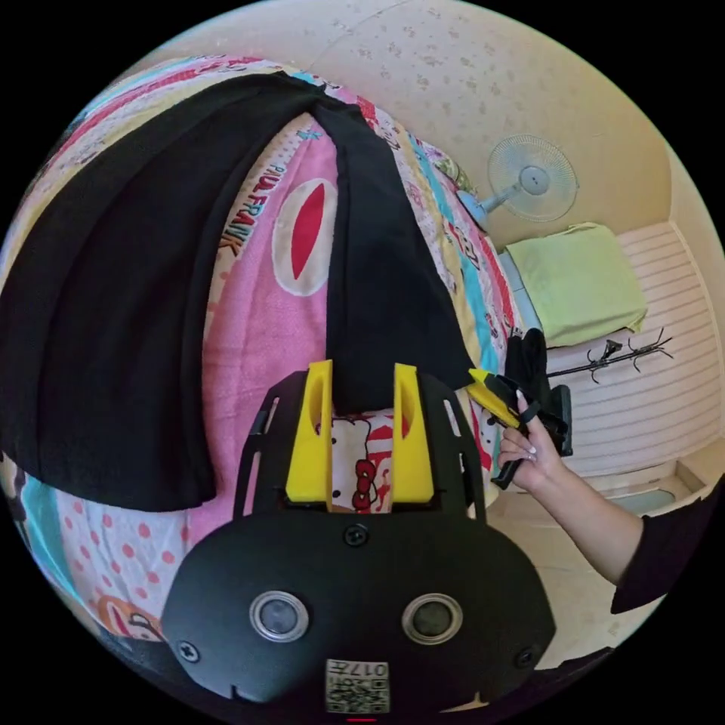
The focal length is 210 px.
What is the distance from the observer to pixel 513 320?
0.756m

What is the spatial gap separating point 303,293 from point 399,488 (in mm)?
186

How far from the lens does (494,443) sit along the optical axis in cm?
38.2

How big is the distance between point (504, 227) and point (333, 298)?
204.4cm

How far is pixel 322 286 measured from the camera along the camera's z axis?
0.690 feet

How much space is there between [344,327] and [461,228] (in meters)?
0.759

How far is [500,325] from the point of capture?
0.618m

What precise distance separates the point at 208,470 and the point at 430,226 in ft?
1.910

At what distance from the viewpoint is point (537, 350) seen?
1.734 ft

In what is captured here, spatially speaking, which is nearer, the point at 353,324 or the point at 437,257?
the point at 353,324

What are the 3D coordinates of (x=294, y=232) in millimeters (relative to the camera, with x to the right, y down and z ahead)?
(-80, -157, 206)

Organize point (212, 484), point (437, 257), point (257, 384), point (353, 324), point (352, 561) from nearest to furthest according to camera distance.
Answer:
1. point (352, 561)
2. point (212, 484)
3. point (257, 384)
4. point (353, 324)
5. point (437, 257)

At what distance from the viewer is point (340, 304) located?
20.6cm

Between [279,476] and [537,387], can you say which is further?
[537,387]

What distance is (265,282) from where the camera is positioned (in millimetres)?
174

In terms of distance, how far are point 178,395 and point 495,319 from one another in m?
0.758

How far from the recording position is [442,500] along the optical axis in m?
0.060

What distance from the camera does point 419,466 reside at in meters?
0.071

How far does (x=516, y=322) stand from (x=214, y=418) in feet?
3.426

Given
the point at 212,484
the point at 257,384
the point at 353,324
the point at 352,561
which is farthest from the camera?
the point at 353,324

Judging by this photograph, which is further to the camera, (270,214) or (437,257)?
(437,257)

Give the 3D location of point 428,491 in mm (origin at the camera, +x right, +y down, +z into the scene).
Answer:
(22, 41, 63)

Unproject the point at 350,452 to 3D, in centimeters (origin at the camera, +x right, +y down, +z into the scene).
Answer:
(-1.2, 7.3, 17.9)
